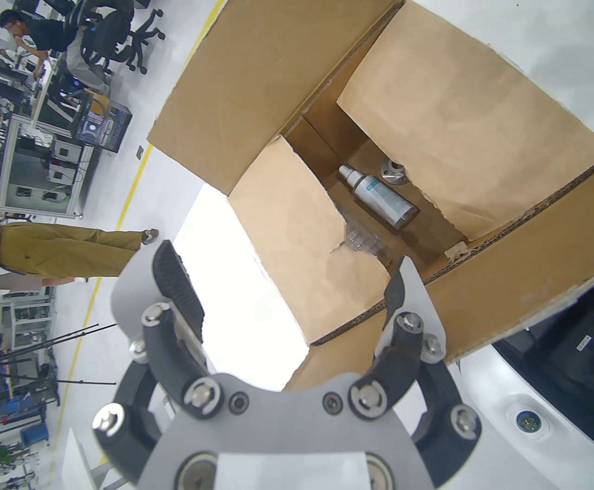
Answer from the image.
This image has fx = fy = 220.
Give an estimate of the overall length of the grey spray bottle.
14.3 cm
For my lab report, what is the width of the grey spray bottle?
4.0 cm
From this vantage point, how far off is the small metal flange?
34.1 cm
